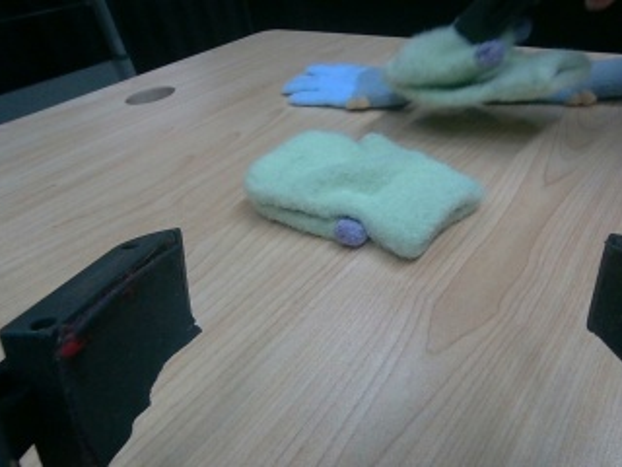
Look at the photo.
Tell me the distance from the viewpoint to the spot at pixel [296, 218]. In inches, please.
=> 8.4in.
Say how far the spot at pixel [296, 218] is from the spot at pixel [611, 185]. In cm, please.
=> 16.6cm.
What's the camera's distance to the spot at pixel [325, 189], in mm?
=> 208mm.
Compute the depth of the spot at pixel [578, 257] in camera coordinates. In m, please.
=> 0.171m.
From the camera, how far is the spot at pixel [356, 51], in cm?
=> 46.7cm.
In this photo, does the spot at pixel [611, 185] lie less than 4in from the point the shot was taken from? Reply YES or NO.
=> NO.
